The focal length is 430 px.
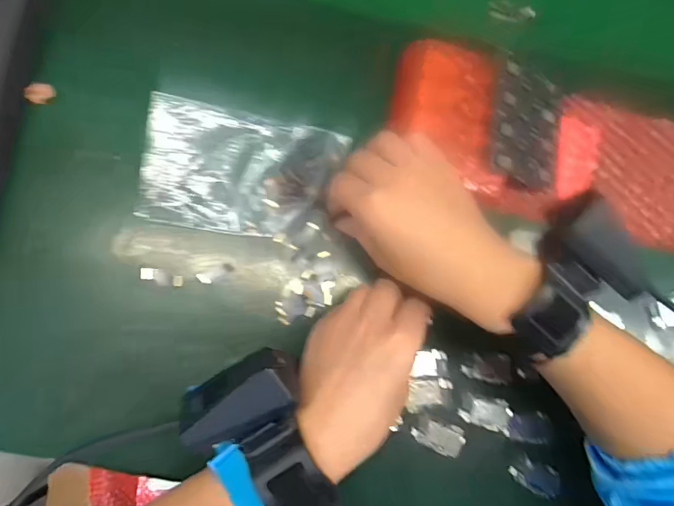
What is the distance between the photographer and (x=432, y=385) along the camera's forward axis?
0.336 metres

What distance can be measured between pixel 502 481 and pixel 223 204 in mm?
299

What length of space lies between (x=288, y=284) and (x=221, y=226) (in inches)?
2.68

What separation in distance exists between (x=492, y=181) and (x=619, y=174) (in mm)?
125

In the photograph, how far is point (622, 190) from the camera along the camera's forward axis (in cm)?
37.2

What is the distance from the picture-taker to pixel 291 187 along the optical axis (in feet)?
1.093

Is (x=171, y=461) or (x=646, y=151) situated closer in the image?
(x=171, y=461)

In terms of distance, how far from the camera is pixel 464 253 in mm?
261

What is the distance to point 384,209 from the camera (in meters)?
0.269

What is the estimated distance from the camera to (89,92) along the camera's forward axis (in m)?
0.386

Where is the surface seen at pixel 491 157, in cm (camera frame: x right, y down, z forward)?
(11.7, -7.3, 33.7)

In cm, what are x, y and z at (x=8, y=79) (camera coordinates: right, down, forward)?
(-23.8, -12.5, 29.8)

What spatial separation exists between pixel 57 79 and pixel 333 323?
321mm

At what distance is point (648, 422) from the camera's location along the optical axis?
0.838ft

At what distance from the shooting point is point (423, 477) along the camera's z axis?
0.329m

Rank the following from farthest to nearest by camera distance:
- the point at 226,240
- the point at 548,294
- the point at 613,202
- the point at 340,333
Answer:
the point at 613,202 > the point at 226,240 > the point at 340,333 > the point at 548,294

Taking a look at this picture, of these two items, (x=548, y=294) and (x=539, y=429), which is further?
(x=539, y=429)

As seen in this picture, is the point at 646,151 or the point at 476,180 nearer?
the point at 476,180

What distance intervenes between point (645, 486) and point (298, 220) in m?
0.272

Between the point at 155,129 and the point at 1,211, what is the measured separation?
126mm

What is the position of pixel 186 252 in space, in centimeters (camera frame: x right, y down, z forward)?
(-11.5, -0.1, 32.2)

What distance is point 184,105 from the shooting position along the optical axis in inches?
12.95

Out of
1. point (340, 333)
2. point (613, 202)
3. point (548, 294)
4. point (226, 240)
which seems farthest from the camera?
point (613, 202)
